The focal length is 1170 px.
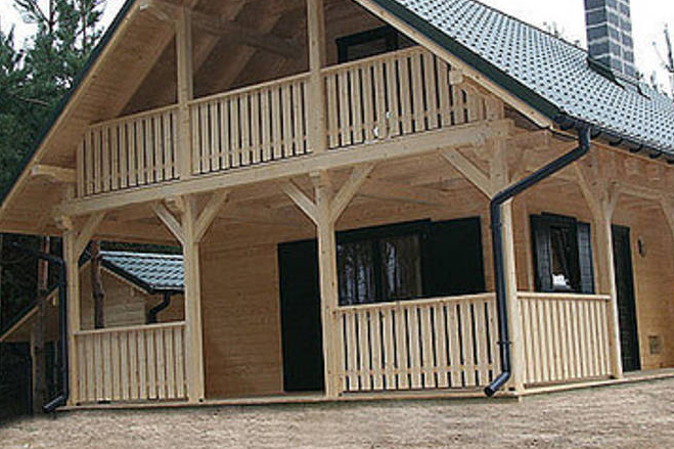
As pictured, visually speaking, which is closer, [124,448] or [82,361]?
[124,448]

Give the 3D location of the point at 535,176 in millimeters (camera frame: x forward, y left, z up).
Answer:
(11380, -1944, 471)

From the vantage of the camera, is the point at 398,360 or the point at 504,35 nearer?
the point at 398,360

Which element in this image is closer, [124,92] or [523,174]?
[523,174]

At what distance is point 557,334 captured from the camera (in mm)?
12179

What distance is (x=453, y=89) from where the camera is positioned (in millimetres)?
12216

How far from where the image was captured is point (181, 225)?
15.0 m

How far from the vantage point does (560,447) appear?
1021 cm

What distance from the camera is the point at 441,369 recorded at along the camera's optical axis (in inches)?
473

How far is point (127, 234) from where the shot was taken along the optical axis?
17.4m

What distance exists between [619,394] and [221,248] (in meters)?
7.39

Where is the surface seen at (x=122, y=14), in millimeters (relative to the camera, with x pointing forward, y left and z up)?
(14822, 2707, 2646)

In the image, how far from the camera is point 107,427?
14107 millimetres

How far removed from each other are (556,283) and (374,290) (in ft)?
7.97

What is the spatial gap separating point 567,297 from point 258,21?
20.9ft

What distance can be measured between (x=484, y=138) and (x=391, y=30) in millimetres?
4337

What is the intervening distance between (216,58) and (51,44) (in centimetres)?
919

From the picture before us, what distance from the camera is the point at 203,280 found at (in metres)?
17.8

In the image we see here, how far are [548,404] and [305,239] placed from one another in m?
6.49

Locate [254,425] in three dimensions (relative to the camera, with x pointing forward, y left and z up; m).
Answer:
(12.63, 0.89, -2.16)

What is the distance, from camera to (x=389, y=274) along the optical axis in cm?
1567
